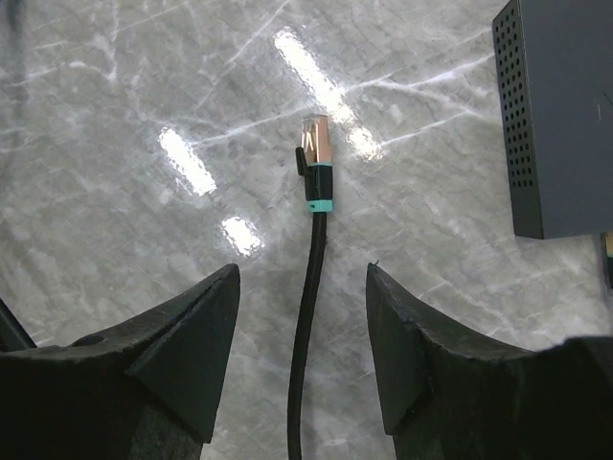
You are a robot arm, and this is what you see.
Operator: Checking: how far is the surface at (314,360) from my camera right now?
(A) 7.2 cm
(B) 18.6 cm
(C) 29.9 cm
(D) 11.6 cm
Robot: B
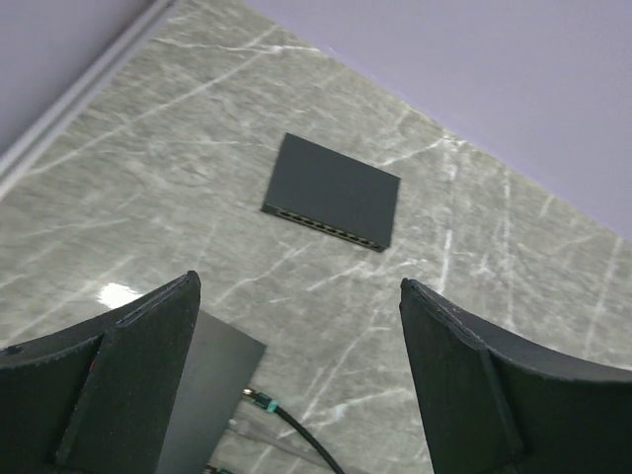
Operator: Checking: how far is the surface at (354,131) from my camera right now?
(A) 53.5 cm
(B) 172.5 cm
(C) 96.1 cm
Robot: A
